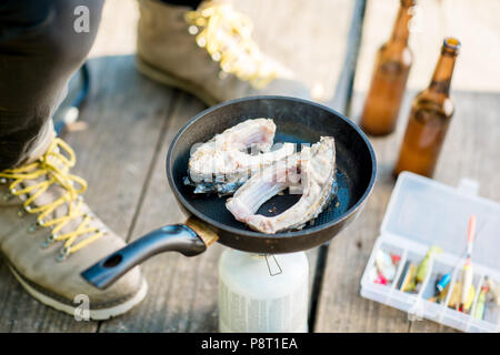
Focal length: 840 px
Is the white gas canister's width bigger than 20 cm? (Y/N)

N.

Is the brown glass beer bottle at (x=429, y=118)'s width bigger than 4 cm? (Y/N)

Y.

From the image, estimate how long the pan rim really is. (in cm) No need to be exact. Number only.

21

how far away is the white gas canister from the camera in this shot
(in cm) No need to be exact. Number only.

92

